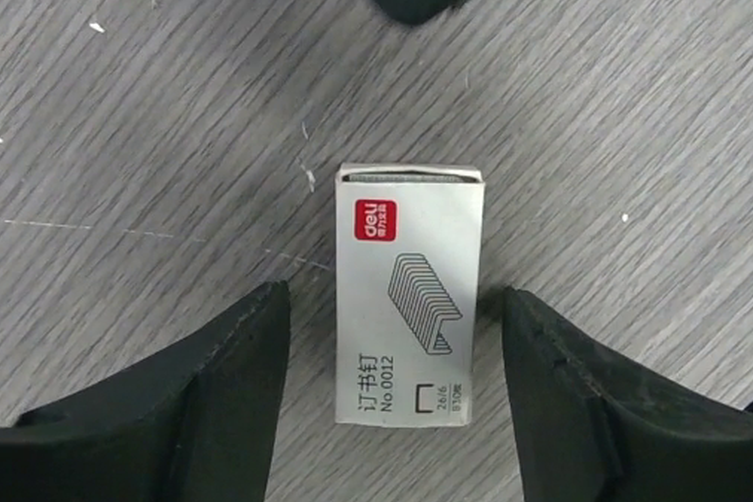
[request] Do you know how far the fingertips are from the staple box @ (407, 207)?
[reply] around 0.030 metres
